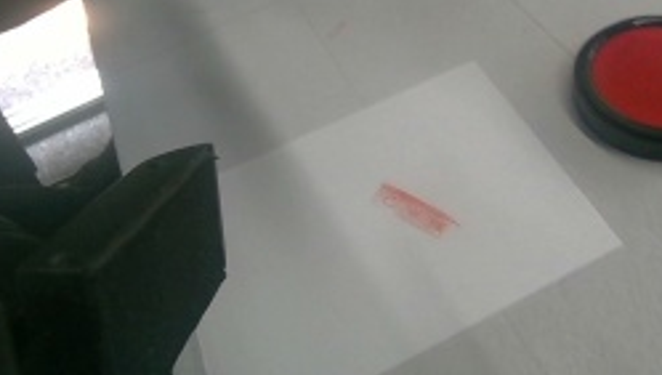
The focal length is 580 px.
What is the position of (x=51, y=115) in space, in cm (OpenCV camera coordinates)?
(-56.7, -15.1, 125.3)

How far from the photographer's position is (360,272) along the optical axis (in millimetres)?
213

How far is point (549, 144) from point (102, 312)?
0.190m

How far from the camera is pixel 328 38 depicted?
0.925 ft

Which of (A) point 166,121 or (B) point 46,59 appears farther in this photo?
(B) point 46,59

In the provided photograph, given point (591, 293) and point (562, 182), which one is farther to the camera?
point (562, 182)

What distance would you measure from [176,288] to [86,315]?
0.74 inches

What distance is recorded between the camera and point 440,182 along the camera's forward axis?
225 mm

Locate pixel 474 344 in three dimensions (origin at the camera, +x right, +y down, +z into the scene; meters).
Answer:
(0.047, 0.051, 0.189)

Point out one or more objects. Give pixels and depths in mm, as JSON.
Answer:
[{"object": "sheet", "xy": [402, 248], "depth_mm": 214}]

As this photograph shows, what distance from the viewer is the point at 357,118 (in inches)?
9.88

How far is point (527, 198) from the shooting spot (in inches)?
8.33

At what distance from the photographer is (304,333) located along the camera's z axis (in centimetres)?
20.6

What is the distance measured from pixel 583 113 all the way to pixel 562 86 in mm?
21

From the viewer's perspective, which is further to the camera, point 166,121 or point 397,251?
point 166,121

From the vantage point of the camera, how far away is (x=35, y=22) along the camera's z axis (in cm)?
124.0

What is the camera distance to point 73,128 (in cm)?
124.7
